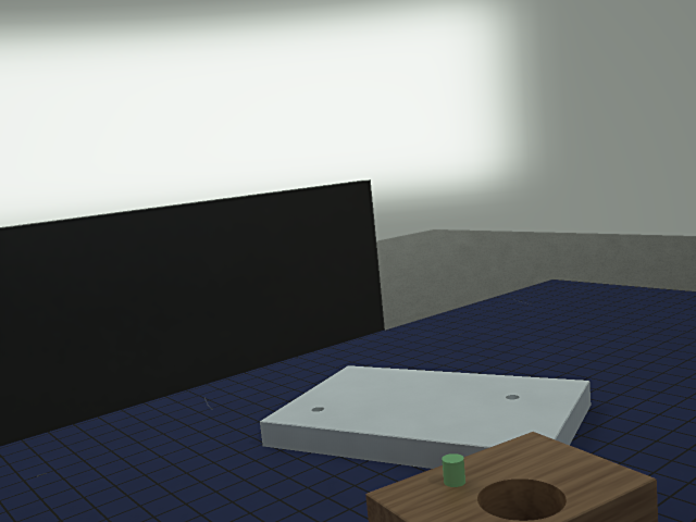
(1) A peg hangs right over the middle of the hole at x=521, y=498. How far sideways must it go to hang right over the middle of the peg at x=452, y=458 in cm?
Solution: 2.8
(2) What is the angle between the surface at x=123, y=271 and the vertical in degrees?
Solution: 0
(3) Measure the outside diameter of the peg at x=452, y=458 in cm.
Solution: 0.8
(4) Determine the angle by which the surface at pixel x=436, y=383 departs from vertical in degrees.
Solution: 90
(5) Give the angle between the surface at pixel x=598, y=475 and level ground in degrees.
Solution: 0
